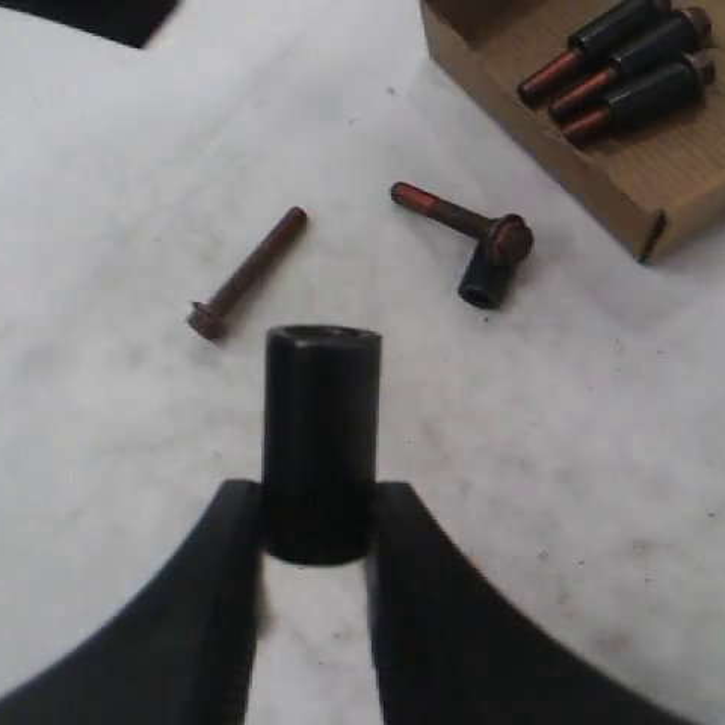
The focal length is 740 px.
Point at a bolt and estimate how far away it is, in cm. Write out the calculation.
Position in the image: (206, 317)
Edges: (198, 333), (289, 210)
Size in the image = √((289 - 198)² + (333 - 210)²) = 153 px
Actual size ≈ 7.5 cm
Distance from the camera = focal length · actual size / size in the image = 740 · 7.5 / 153 = 36.3 cm
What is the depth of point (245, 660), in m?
0.102
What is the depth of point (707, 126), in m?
0.333
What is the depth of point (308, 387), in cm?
10.5
